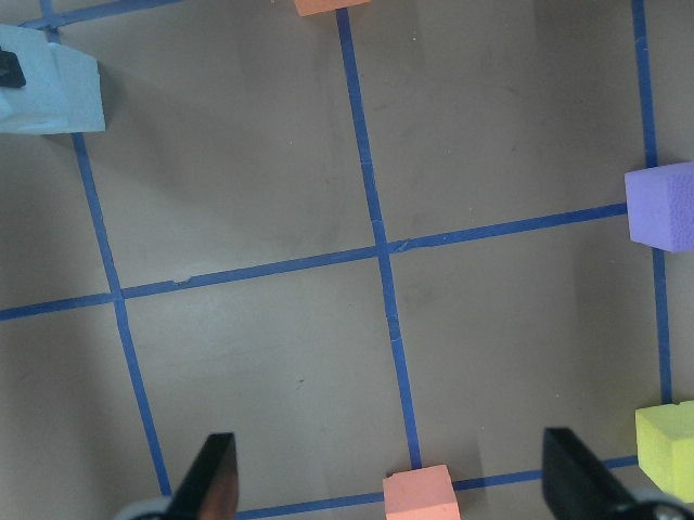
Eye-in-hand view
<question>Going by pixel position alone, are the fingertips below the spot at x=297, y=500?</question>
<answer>No.</answer>
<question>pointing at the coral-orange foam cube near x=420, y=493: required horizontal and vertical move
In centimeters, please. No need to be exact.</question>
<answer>5 right, then 18 down</answer>
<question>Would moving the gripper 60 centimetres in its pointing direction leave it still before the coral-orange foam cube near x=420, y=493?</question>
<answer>No.</answer>
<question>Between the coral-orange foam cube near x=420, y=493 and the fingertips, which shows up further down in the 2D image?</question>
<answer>The coral-orange foam cube near x=420, y=493.</answer>
